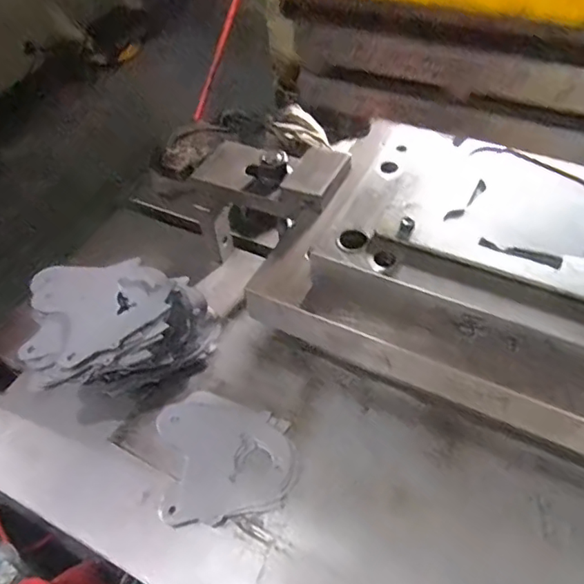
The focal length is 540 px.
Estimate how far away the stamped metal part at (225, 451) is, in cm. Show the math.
Edges: (155, 425), (288, 425)
Real size ≈ 14.1 cm
Size in the image = 288 - 155 = 133 px
Distance from the camera = focal length × real size / size in the image = 540 × 14.1 / 133 = 57.2 cm
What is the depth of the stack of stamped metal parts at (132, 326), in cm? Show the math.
Edges: (18, 348), (221, 329)
Real size ≈ 23.4 cm
Size in the image = √((221 - 18)² + (348 - 329)²) = 204 px
Distance from the camera = focal length × real size / size in the image = 540 × 23.4 / 204 = 61.9 cm
